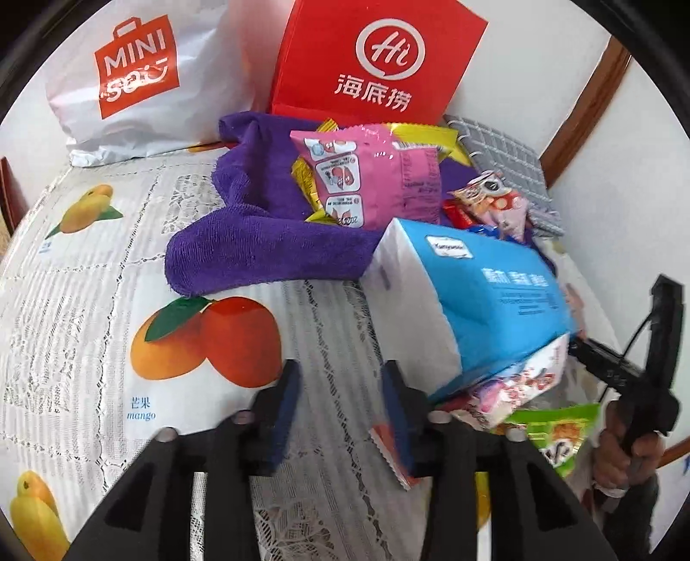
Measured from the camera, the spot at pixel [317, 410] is 12cm away.
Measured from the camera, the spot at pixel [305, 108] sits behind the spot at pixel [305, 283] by 9cm.
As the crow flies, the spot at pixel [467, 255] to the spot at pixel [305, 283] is 10cm.
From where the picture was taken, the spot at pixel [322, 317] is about 15cm away.
